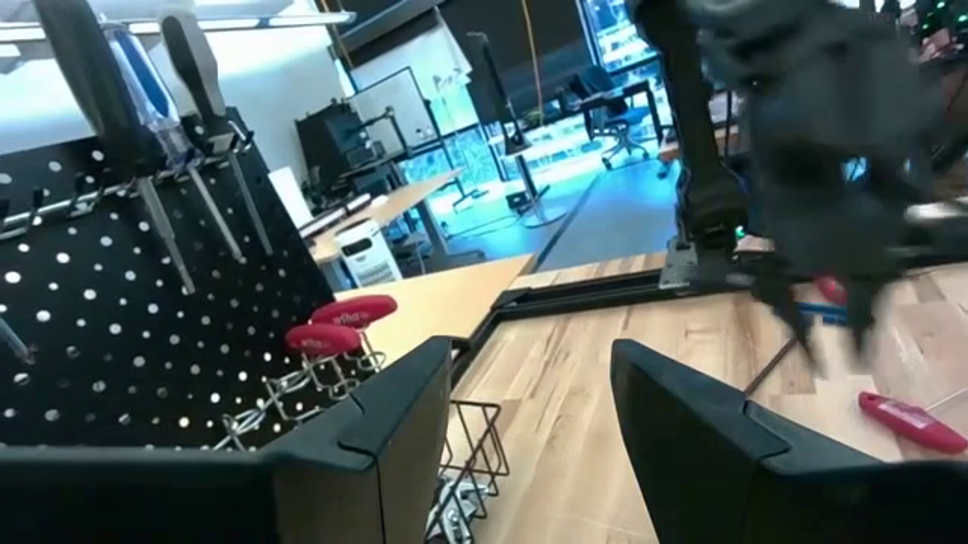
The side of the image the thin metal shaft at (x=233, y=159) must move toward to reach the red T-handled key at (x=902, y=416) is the right.
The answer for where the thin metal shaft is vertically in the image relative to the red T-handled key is up.
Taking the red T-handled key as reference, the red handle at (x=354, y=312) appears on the left side in the photo.
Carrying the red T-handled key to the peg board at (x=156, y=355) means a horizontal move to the left in the frame.
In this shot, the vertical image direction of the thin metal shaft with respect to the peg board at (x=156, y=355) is up.
